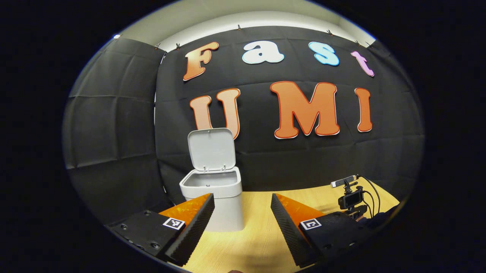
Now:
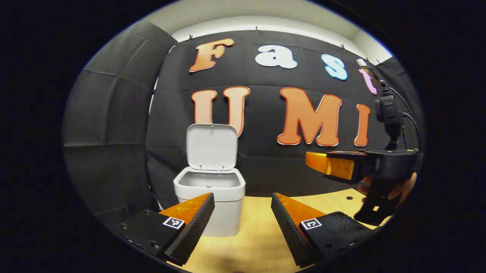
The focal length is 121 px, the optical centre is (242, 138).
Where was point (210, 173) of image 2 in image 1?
[214, 173]
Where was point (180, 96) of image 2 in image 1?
[179, 105]
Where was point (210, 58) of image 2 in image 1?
[199, 65]
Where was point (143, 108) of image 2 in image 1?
[148, 121]
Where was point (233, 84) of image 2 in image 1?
[225, 87]
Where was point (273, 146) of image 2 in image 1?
[272, 141]
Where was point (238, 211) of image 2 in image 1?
[241, 206]
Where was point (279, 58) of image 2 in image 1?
[265, 53]
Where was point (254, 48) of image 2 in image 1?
[240, 47]
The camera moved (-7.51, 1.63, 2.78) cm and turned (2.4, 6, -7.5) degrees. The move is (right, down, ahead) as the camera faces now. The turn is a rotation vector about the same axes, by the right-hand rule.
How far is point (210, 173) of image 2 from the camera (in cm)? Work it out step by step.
Match in image 1: (214, 173)
Lens distortion: too large to triangulate
Depth ≈ 50.6 cm
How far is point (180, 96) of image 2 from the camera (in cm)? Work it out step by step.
Match in image 1: (179, 105)
Lens distortion: too large to triangulate
Depth ≈ 67.2 cm
